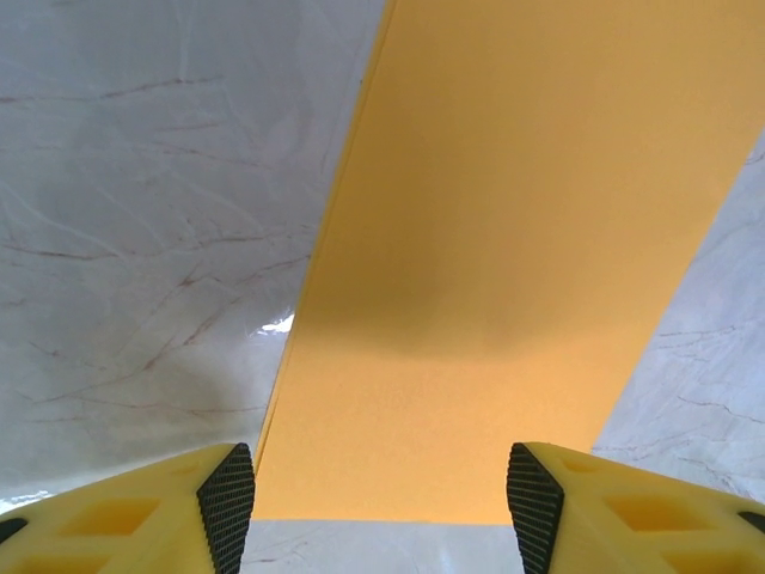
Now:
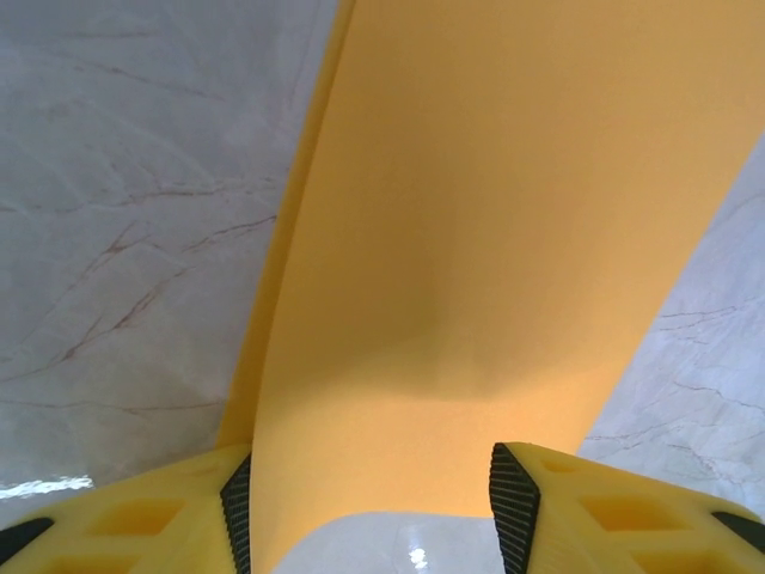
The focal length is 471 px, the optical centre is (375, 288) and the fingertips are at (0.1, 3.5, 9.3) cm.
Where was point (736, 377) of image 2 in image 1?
[744, 393]
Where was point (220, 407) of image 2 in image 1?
[264, 410]
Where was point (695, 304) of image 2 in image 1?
[692, 324]
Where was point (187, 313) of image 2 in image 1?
[239, 333]
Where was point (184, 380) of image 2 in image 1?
[236, 388]
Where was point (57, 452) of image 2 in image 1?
[137, 445]
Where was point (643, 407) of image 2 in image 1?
[649, 420]
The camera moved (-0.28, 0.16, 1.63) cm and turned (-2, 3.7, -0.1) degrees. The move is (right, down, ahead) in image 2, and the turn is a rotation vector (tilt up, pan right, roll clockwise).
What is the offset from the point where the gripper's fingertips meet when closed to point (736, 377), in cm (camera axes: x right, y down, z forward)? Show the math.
In image 1: (744, 393)
Lens distortion: small
Without the rotation = (744, 393) rotated by (2, -3.7, 0.1) degrees = (695, 372)
Disparity in x = 695 - 736 = -41 px
Pixels from centre = 695 - 375 = 320 px
Depth = (focal length * move right - pixels from centre * move ahead) / disparity = (471 * (-0.28) - 320 * 1.63) / (-41) = (-131.88 - 521.6) / (-41) = -653.48 / (-41) = 15.9 cm
Right of the camera ~ 12.4 cm
Down from the camera ~ 3.1 cm
From the fingertips = (right, down, depth) - fingertips = (12.4, 3.1, 15.9) - (0.1, 3.5, 9.3) = (12.3, -0.4, 6.6) cm
Is that point where the fingertips would close? no
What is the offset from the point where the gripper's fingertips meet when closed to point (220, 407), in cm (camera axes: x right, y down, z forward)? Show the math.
In image 1: (264, 410)
Lens distortion: small, but there's too little parallax to triangulate reliably
Depth by eye ~ 8.3 cm
Right of the camera = (x - centre x) * depth / focal length = (220 - 375) * 8.3 / 471 = -2.7 cm
Down from the camera = (y - centre y) * depth / focal length = (407 - 288) * 8.3 / 471 = 2.1 cm
From the fingertips = (right, down, depth) - fingertips = (-2.7, 2.1, 8.3) - (0.1, 3.5, 9.3) = (-2.8, -1.4, -1.0) cm
Is that point where the fingertips would close? maybe
